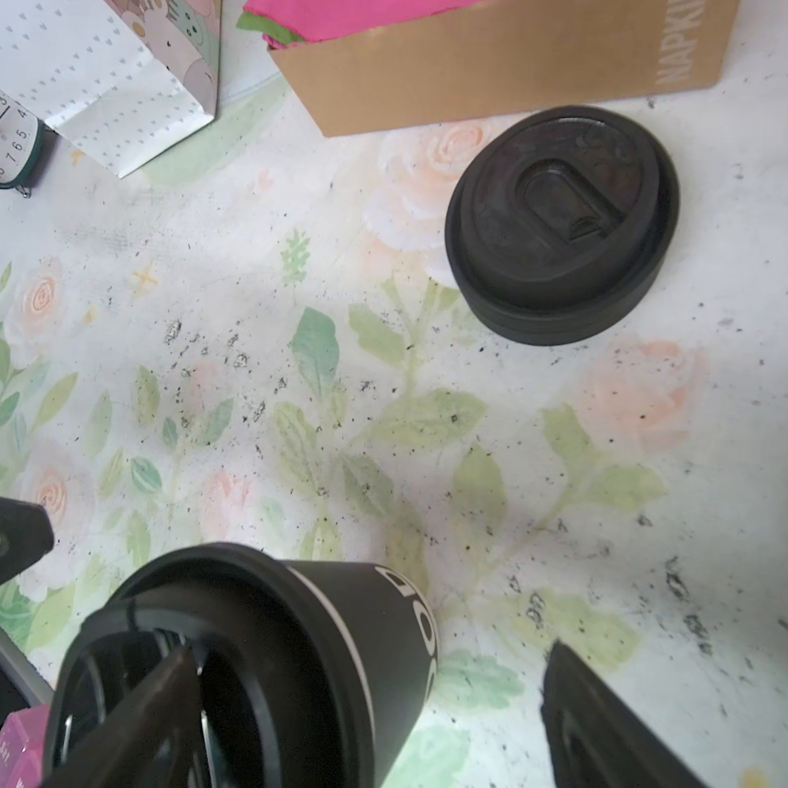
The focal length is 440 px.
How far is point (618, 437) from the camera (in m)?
0.18
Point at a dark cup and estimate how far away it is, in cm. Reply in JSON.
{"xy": [311, 638], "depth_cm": 10.0}
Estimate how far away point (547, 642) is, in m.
0.18
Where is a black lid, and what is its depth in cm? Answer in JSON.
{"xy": [561, 220], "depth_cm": 17.0}
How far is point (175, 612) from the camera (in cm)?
9.8
